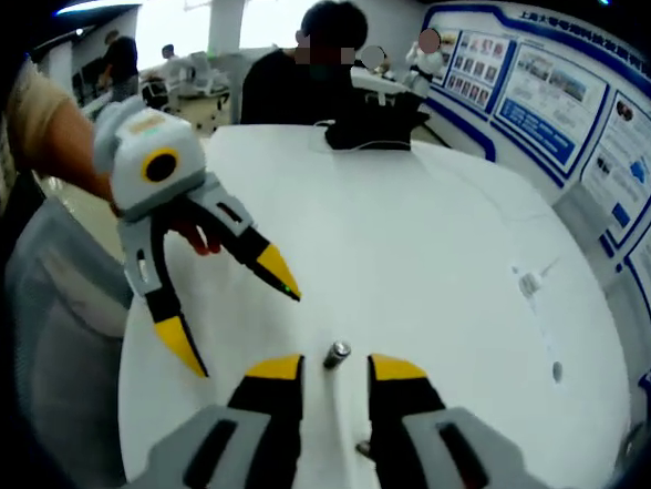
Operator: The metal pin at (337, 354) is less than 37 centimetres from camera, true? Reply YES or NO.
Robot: YES
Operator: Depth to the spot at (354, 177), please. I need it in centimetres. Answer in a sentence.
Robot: The distance from the camera to the spot at (354, 177) is 41.9 centimetres.
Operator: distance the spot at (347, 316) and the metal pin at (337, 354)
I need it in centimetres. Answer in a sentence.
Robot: The Euclidean distance from the spot at (347, 316) to the metal pin at (337, 354) measures 7.9 centimetres.
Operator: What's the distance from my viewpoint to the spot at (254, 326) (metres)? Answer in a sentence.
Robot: Along the camera's viewing axis, the spot at (254, 326) is 0.218 metres out.
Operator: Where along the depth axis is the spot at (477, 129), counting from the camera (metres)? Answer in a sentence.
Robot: The spot at (477, 129) appears at a camera distance of 2.101 metres.
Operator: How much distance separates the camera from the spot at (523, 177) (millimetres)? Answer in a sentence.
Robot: The distance between the lens and the spot at (523, 177) is 698 millimetres.
